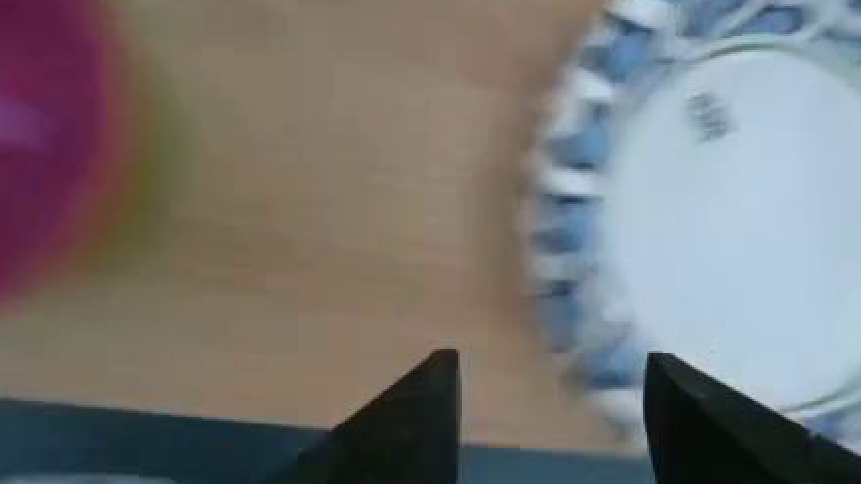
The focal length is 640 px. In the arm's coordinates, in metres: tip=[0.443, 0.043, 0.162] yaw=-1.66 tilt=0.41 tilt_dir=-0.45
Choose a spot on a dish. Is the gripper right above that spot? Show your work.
Dish: at (806, 246)
Where the gripper would land: (472, 327)
Gap right in the picture ≈ 0.130 m
Gap up in the picture ≈ 0.031 m
Picture right, in the arm's axes = (cos(yaw), sin(yaw)) = (cos(-1.66), sin(-1.66)) = (-0.089, -0.996)
Picture up, in the arm's axes = (-sin(yaw), cos(yaw)) = (0.996, -0.089)
Move = gap right × picture right + gap up × picture up = 0.130 × (-0.089, -0.996) + 0.031 × (0.996, -0.089) = (0.019, -0.132) m
New position = tip + move = (0.443, 0.043) + (0.019, -0.132) = (0.462, -0.089) m
Distance to move = √(0.019² + (-0.132)²) = 0.133 m
Lined up (within 0.02 m)? 0.133 ≥ 0.02, so no
